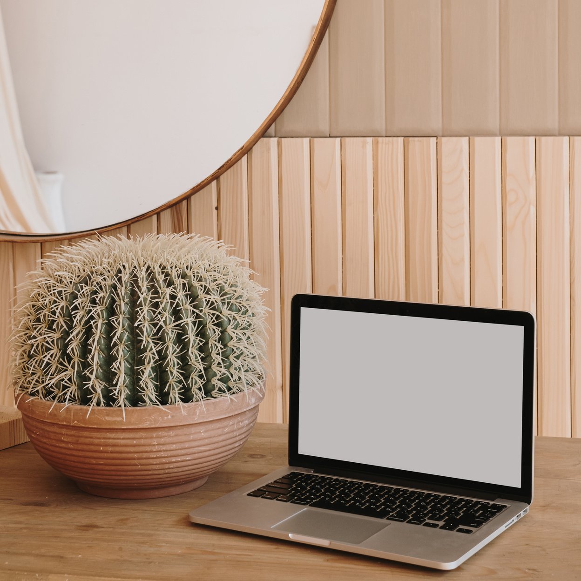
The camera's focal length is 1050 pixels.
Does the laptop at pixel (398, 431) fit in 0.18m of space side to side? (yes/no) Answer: no
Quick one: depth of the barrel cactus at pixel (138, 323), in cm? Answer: 113.4
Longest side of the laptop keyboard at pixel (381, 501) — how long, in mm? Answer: 280
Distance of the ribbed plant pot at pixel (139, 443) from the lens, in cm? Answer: 114.4
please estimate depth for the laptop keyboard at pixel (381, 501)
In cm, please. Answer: 117.2
